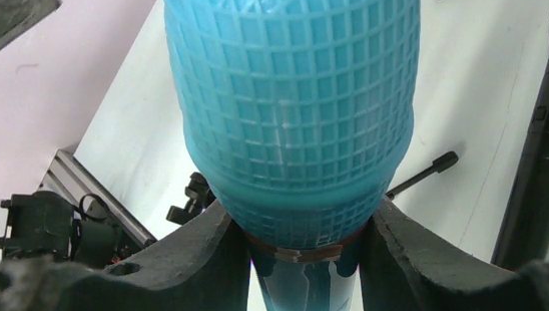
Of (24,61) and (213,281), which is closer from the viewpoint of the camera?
(213,281)

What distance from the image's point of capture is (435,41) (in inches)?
16.18

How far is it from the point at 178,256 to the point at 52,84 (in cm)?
82.1

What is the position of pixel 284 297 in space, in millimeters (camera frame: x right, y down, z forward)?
(3, 39, 121)

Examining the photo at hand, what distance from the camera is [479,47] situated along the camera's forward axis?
380mm

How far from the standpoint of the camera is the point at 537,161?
0.296m

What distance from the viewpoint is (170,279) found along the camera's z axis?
0.068 m

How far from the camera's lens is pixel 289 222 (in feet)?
0.271

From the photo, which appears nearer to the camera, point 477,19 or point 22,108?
point 477,19

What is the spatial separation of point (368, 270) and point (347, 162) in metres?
0.050

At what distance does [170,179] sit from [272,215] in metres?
0.545

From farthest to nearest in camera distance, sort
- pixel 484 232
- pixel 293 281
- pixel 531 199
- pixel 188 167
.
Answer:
1. pixel 188 167
2. pixel 484 232
3. pixel 531 199
4. pixel 293 281

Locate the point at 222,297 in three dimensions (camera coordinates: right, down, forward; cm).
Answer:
(-1.0, 2.7, 8.6)

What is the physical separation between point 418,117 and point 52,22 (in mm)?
660

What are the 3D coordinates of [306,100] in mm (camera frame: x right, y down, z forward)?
(5, -8, 62)

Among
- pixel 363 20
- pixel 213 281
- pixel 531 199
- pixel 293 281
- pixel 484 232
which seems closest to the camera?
pixel 363 20

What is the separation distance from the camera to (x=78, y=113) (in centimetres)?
84.6

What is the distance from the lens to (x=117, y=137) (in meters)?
0.731

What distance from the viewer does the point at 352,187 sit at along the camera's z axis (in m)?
0.077

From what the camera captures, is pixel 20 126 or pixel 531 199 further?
pixel 20 126

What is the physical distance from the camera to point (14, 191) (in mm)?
824

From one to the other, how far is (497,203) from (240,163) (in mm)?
323

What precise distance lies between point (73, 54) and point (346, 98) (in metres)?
0.844
